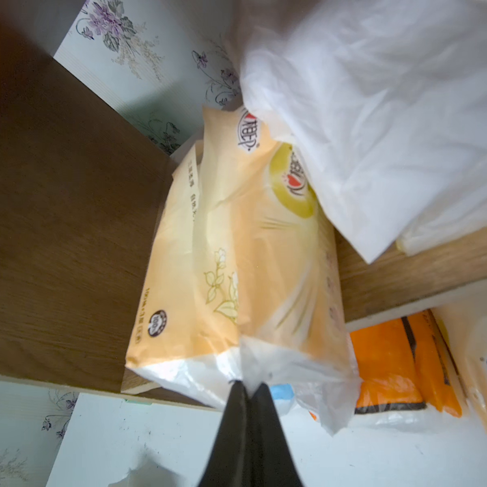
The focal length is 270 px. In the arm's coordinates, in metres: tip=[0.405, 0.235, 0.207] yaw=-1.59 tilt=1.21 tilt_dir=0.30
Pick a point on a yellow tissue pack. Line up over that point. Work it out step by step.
Yellow tissue pack: at (244, 270)
Spot straight below the gripper: (348, 422)
Error right in the picture ≈ 0.015 m (as if seen from straight overhead; perspective puts the point's pixel left of the landing spot)
Error up in the picture ≈ 0.033 m
Picture right, in the arm's axes = (cos(yaw), sin(yaw)) = (cos(-1.59), sin(-1.59)) = (-0.019, -1.000)
Picture up, in the arm's axes = (-sin(yaw), cos(yaw)) = (1.000, -0.019)
Move = error right × picture right + error up × picture up = 0.015 × (-0.019, -1.000) + 0.033 × (1.000, -0.019) = (0.033, -0.016) m
Target = tip + move = (0.405, 0.235) + (0.033, -0.016) = (0.438, 0.219) m
Distance to move = √(0.033² + (-0.016)²) = 0.037 m
Lined up before the move (within 0.02 m)? 0.037 ≥ 0.02, so no
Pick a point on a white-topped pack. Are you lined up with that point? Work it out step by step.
White-topped pack: at (442, 126)
Spot straight below the gripper: (348, 422)
Error right in the picture ≈ 0.081 m
Error up in the picture ≈ 0.050 m
Picture right, in the arm's axes = (cos(yaw), sin(yaw)) = (cos(-1.59), sin(-1.59)) = (-0.019, -1.000)
Picture up, in the arm's axes = (-sin(yaw), cos(yaw)) = (1.000, -0.019)
Move = error right × picture right + error up × picture up = 0.081 × (-0.019, -1.000) + 0.050 × (1.000, -0.019) = (0.048, -0.082) m
Target = tip + move = (0.405, 0.235) + (0.048, -0.082) = (0.453, 0.153) m
Distance to move = √(0.048² + (-0.082)²) = 0.095 m
Lined up (within 0.02 m)? 0.095 ≥ 0.02, so no
